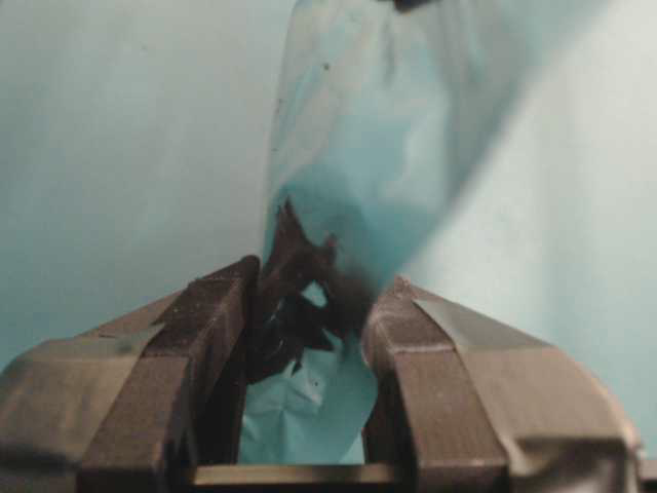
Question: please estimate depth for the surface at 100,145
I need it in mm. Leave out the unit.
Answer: 197

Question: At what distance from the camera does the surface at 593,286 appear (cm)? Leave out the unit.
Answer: 20.2

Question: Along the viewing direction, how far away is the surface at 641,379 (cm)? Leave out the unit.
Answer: 18.6

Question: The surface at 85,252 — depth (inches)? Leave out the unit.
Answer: 6.9

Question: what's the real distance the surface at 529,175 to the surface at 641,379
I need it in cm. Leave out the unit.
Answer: 7.5

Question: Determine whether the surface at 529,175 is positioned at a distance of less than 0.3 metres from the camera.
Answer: Yes.

